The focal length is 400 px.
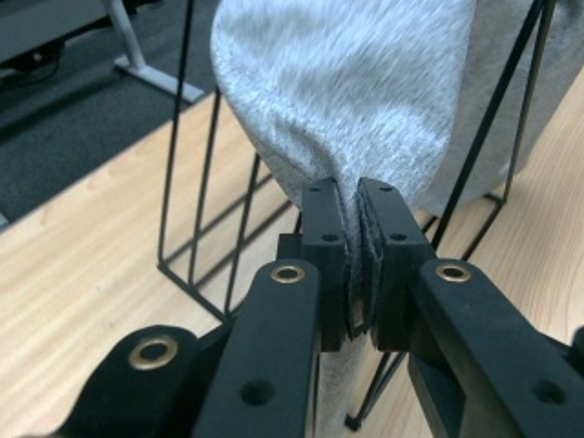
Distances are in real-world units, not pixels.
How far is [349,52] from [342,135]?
0.98 inches

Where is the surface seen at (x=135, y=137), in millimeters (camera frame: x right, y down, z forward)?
(-546, -286, 1431)

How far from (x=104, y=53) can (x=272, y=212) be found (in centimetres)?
189.1

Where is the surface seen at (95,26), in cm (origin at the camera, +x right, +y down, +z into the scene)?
(-79.0, -78.0, 165.1)

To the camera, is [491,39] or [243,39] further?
[491,39]

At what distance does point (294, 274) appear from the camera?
71 millimetres

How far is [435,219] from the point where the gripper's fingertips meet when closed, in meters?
0.19

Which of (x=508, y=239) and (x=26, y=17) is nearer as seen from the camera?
(x=508, y=239)

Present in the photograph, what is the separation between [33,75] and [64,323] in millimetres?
1889

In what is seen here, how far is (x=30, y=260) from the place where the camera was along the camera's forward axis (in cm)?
28.3

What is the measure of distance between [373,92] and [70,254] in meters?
0.25

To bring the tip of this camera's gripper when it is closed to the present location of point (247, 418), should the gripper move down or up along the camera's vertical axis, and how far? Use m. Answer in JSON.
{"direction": "down", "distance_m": 0.020}

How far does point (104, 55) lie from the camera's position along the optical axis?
5.953ft

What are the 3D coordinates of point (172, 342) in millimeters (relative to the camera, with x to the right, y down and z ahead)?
(-17, 18, 60)

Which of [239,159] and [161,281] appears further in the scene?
[239,159]

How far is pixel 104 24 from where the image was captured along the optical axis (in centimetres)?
173.1

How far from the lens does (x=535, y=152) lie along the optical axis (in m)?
0.32

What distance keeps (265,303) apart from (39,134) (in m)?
1.70

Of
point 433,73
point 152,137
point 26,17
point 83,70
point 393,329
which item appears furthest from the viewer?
point 83,70

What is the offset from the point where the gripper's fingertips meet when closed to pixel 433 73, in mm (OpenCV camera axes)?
(33, -55, 29)

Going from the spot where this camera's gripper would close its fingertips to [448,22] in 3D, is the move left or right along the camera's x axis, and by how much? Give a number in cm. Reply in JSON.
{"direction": "right", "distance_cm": 4.0}

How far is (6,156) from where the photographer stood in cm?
140.6

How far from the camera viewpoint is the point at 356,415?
0.662ft

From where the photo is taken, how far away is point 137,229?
295 millimetres

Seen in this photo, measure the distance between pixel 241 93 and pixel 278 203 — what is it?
0.20 metres

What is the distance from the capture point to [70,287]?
0.27 metres

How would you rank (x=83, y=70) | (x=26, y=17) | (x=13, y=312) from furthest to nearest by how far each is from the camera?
(x=83, y=70), (x=26, y=17), (x=13, y=312)
